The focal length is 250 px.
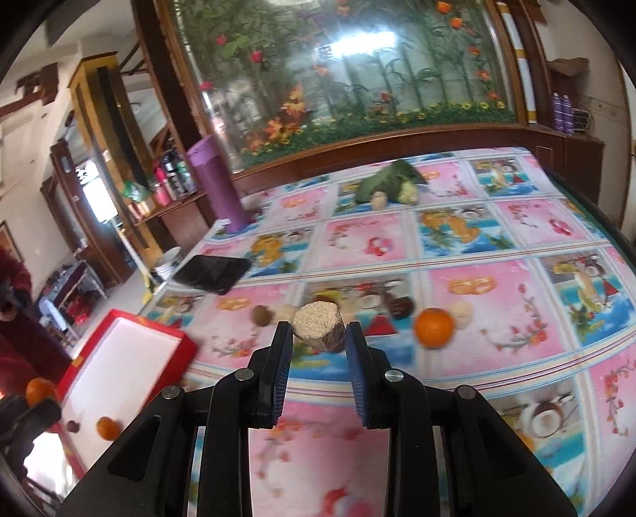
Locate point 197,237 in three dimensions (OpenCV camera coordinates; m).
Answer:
(-0.840, -0.199, 1.582)

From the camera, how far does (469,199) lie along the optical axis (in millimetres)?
344

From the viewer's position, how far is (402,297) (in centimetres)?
21.7

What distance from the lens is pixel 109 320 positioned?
336 mm

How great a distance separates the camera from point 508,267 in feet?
0.690

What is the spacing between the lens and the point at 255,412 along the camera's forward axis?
0.069 m

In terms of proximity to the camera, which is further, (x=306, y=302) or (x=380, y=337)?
(x=306, y=302)

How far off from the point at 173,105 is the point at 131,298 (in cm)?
225.4

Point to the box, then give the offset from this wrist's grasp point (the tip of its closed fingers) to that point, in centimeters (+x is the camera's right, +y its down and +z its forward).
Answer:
[119, 358], offset (-30.9, 10.9, 14.1)

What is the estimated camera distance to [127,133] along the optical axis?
146.6cm

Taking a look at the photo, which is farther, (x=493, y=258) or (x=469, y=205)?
(x=469, y=205)

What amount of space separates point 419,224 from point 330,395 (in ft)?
0.865

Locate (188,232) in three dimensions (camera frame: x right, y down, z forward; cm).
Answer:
(-91.6, -23.6, 157.4)

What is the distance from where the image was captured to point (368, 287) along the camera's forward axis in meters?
0.264

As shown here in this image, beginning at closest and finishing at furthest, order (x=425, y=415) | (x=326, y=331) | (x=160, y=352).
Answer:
(x=425, y=415)
(x=326, y=331)
(x=160, y=352)

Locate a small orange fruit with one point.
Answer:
(107, 428)

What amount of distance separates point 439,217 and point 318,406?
30.4 centimetres

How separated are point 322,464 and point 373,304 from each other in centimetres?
16.0

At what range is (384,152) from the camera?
3.606 feet
